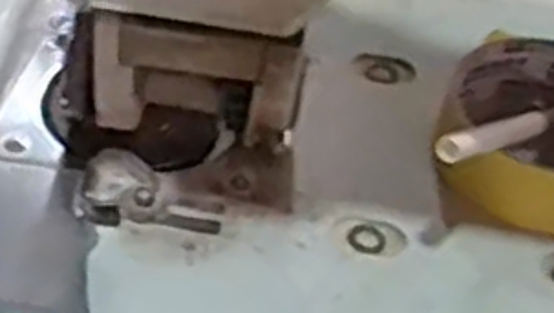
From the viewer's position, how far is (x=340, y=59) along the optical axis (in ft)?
1.697

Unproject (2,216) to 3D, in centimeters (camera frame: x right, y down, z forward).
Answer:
(-10.1, 2.2, 42.3)

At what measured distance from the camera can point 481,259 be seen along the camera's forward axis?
1.439 ft

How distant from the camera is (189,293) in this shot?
407 mm

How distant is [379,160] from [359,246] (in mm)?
48

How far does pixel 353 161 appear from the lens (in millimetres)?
469

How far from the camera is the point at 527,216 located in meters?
0.454

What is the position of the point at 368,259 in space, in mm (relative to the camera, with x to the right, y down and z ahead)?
(33, 38, 432)

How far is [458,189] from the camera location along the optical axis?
0.459m

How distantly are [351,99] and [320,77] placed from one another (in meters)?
0.019

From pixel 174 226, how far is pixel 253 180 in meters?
0.040

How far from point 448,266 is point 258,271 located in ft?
0.232

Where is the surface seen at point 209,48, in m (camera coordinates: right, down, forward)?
(-0.023, -0.036, 0.394)

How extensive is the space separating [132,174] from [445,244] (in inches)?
4.70

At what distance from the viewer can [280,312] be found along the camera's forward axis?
406mm

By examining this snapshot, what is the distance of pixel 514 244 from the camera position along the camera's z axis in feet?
1.464

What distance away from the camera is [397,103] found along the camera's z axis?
50.2cm

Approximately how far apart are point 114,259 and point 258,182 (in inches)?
2.69
